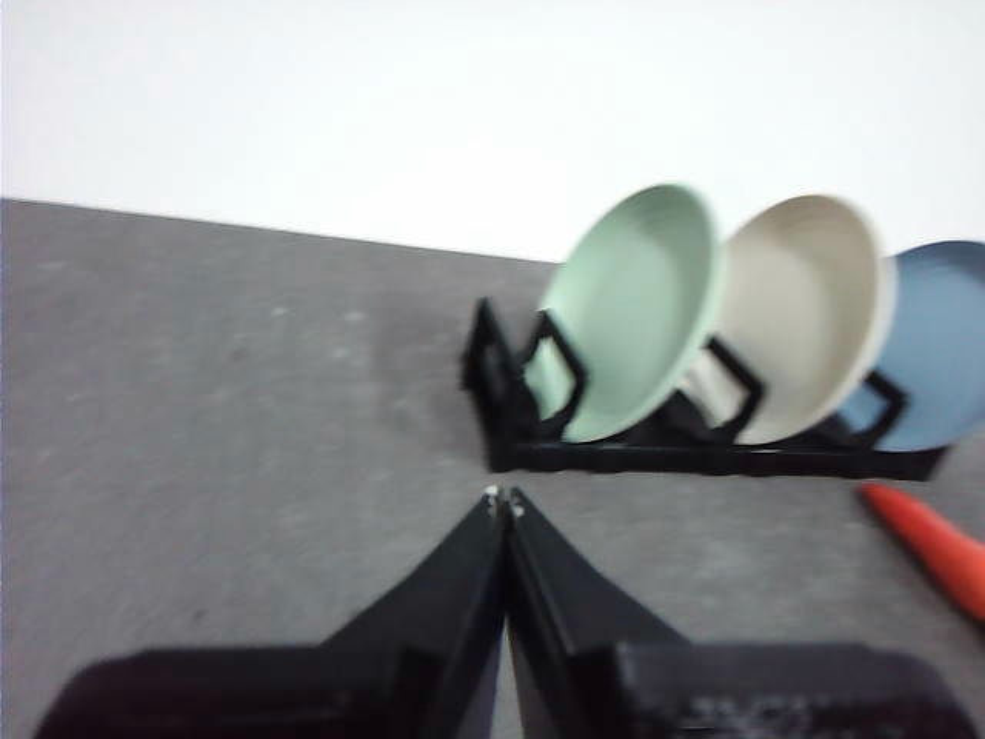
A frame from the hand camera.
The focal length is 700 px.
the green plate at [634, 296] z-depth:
21.0 in.
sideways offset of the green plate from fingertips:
Right: 3.9 in.
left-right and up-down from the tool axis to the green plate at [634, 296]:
Right: 3.9 in, then down: 2.4 in.
